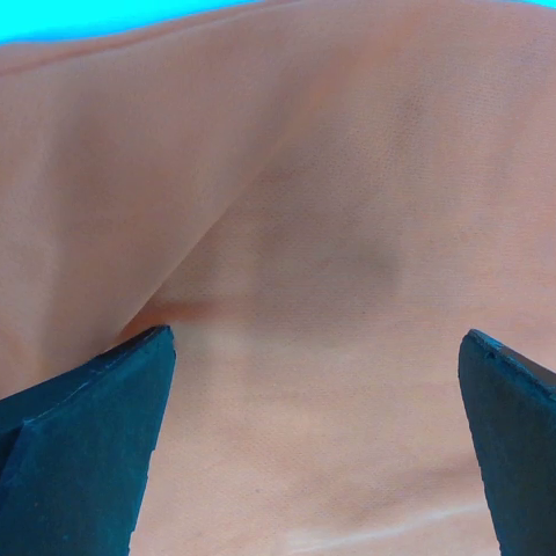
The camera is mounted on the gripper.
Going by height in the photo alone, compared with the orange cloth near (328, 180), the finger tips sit lower.
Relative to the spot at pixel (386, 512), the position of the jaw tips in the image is higher.
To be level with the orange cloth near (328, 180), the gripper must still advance 0.038 m.
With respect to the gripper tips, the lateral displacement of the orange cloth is 0.005 m to the right.
